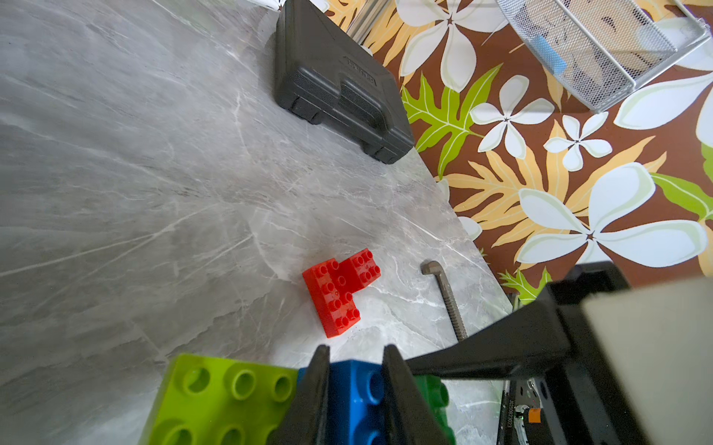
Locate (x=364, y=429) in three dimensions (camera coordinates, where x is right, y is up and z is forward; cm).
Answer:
(0.3, -6.2, 7.8)

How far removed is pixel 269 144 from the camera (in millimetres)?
293

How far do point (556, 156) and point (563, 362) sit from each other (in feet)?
1.73

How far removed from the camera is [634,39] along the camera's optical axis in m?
0.40

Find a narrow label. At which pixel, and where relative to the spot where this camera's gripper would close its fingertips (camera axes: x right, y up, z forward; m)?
(509,413), offset (0.230, -0.218, 0.274)

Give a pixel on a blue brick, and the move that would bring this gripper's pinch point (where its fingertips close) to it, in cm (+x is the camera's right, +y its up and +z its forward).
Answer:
(357, 397), offset (0.1, -0.3, -1.5)

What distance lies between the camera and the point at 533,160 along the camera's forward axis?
0.52 meters

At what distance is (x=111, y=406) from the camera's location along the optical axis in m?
0.14

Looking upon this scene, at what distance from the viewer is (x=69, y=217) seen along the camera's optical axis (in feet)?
0.51

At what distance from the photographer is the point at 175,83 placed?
24.5cm

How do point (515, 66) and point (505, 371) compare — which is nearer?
point (505, 371)

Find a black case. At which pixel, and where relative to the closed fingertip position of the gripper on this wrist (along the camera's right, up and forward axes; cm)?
(335,88), offset (-2.4, 20.9, 22.7)

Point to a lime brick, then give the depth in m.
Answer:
(216,393), 0.079 m

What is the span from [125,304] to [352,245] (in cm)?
21.0

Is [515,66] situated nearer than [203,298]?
No

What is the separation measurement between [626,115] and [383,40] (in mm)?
506

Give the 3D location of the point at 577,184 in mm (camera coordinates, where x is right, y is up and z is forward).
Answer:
(434, 65, 487)

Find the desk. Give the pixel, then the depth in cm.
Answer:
[135,172], 19.0 cm

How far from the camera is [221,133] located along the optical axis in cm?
25.6

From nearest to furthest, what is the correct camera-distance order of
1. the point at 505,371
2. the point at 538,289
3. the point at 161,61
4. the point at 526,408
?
the point at 505,371
the point at 161,61
the point at 526,408
the point at 538,289

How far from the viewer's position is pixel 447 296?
39.1 centimetres

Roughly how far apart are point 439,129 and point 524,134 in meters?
0.18

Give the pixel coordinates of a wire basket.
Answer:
(602, 49)
